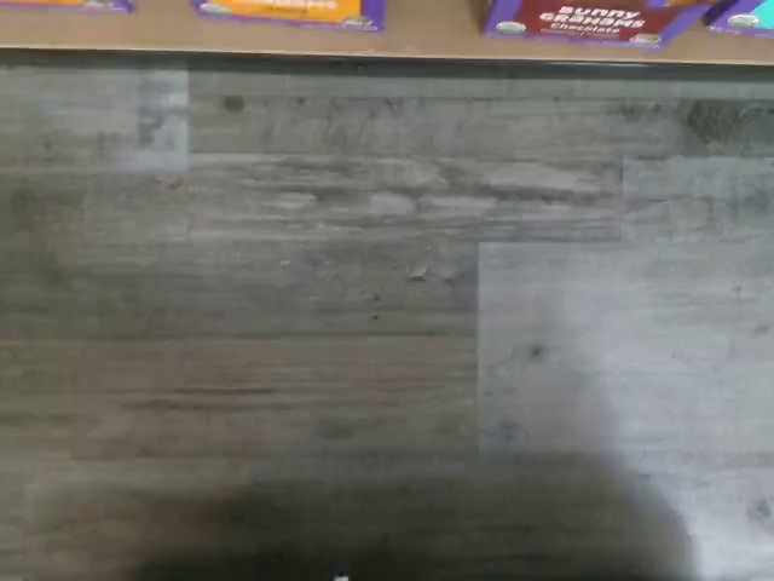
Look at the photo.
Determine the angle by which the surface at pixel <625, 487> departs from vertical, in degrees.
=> around 90°
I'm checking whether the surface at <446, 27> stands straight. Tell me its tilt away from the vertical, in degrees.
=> around 88°
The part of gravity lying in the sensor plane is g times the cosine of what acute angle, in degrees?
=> around 88°
